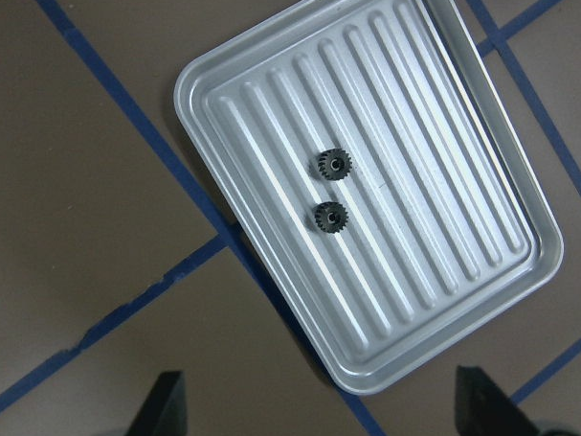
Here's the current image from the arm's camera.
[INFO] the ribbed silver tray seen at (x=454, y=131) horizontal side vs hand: Right.
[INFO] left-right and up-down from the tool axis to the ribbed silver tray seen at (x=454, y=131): Right: 11 centimeters and up: 10 centimeters.
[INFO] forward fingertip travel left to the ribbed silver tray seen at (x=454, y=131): 17 centimeters.
